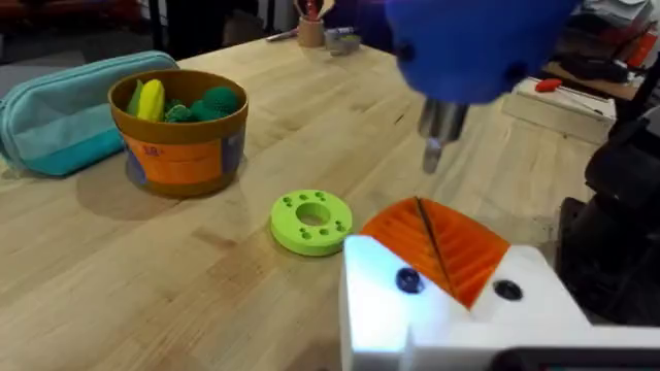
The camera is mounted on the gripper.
1. checking depth order, pixel [564, 174] or pixel [24, 209] nearer the camera?
pixel [24, 209]
2. Let me know the depth of pixel [542, 184].
about 54.0 centimetres
3. The pale teal pouch at [62, 98] — depth?
about 38.5 centimetres
4. Let me know the depth of the bucket at [180, 155].
about 36.9 centimetres
5. From the camera, how far is pixel [567, 356]?
about 6.7 centimetres
6. Hey, which is nearer the camera, pixel [261, 297] or pixel [449, 66]?
pixel [449, 66]
7. Along the viewing direction, how far away is pixel [156, 110]?
about 40.2 centimetres
